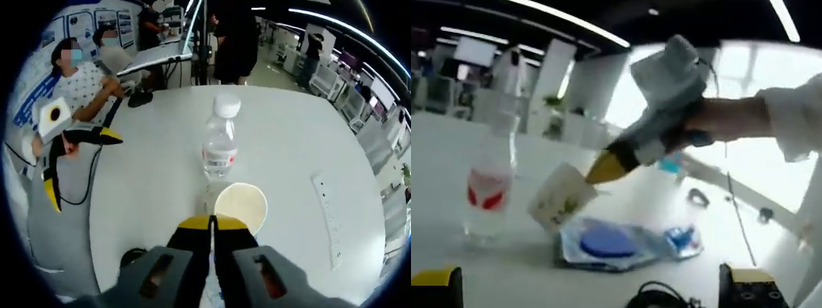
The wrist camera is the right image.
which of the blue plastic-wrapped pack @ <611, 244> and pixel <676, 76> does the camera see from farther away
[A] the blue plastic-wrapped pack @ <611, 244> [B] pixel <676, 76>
A
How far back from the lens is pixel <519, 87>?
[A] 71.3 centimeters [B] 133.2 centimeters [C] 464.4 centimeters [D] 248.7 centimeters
D
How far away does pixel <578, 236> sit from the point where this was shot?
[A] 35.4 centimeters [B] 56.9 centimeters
A
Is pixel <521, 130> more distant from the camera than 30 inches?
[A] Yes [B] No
A
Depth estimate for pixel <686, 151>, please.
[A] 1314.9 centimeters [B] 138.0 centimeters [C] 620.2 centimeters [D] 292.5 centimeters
D
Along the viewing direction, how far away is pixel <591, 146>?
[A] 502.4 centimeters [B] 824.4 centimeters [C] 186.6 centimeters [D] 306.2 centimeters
C
